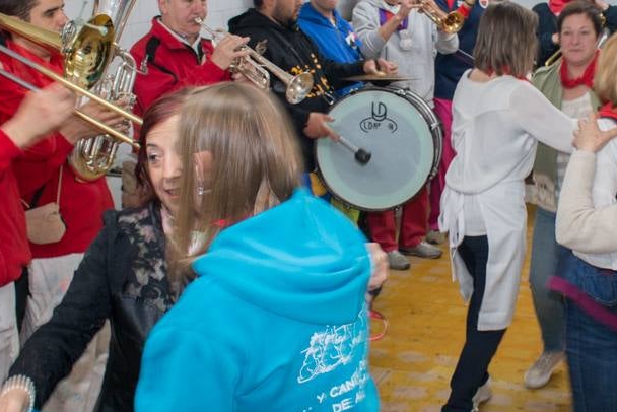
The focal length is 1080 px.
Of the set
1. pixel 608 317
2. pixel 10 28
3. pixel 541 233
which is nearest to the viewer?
pixel 608 317

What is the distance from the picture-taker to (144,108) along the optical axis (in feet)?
15.4

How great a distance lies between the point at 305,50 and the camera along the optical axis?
5.85 m

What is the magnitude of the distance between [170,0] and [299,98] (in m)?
0.98

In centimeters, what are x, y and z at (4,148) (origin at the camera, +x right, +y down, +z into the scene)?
(-81, -16, 301)

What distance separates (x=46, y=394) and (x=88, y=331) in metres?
0.18

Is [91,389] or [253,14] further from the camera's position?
[253,14]

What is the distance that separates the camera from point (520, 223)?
13.4ft

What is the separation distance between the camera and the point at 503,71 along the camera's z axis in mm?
3978

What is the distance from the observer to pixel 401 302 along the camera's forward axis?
594 cm

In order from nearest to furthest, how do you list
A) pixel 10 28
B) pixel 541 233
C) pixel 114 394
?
pixel 114 394, pixel 10 28, pixel 541 233

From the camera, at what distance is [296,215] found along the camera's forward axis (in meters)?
1.93

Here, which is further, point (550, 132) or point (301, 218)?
point (550, 132)

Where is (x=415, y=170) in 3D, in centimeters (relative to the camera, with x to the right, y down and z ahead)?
(55, -18, 553)

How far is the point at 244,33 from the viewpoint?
5791 millimetres

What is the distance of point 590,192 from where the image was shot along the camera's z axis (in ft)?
9.39

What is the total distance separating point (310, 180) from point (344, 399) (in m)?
3.81

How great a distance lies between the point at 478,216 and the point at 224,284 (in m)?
2.37

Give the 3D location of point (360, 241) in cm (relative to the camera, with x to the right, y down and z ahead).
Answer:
(10, 7, 203)

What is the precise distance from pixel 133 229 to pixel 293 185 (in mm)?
500

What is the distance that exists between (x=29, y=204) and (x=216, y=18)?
305 cm

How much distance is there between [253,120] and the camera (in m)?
1.92

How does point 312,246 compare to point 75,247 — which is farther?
point 75,247
